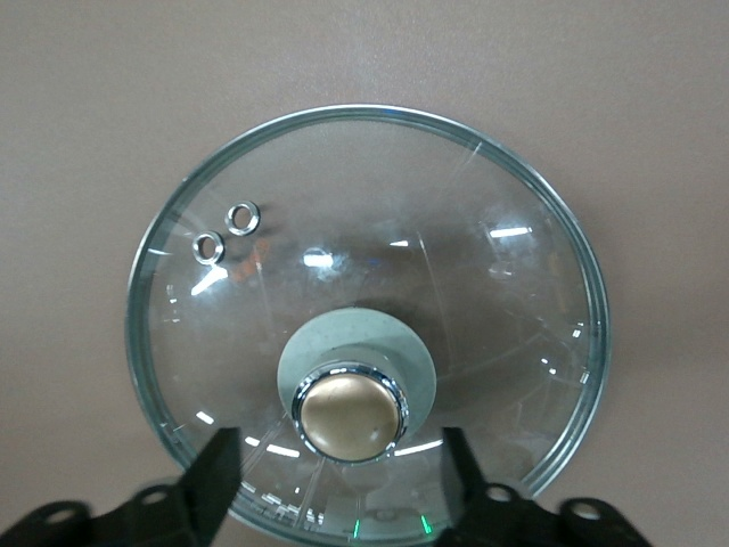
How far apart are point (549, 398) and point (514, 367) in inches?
1.03

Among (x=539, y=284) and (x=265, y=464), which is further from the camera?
(x=265, y=464)

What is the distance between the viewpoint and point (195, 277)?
220 mm

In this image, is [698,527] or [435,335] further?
[698,527]

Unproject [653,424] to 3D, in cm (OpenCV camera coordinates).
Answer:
(14.9, 7.6, 22.9)

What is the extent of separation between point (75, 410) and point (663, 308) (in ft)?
1.027

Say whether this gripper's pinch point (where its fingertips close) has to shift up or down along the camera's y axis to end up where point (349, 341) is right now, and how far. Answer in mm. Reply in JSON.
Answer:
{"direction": "up", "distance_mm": 35}

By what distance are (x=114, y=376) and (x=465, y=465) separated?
0.197m

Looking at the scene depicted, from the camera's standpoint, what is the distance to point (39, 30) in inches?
7.69

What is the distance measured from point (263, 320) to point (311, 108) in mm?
105

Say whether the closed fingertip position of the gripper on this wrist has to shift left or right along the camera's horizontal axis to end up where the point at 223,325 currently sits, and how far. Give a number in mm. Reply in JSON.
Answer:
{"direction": "left", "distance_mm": 64}

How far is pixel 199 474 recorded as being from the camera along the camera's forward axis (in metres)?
0.123

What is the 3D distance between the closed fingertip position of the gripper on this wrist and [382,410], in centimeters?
2.0

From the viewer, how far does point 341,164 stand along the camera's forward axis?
0.204m

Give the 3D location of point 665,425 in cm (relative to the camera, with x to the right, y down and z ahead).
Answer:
(15.6, 7.7, 22.9)

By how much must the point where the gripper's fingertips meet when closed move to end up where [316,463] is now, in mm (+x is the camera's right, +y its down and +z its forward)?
(-18, 40, 79)

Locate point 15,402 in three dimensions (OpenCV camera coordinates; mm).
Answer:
(-195, 69, 243)

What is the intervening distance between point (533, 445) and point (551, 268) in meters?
0.096

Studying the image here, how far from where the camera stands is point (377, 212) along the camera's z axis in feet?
0.684

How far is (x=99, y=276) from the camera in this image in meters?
0.222

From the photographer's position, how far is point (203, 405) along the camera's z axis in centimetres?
23.8

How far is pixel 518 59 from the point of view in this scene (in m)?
0.190

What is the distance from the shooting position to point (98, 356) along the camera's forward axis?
233 millimetres

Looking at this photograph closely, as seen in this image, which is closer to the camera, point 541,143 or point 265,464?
point 541,143

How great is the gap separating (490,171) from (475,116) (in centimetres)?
2.5
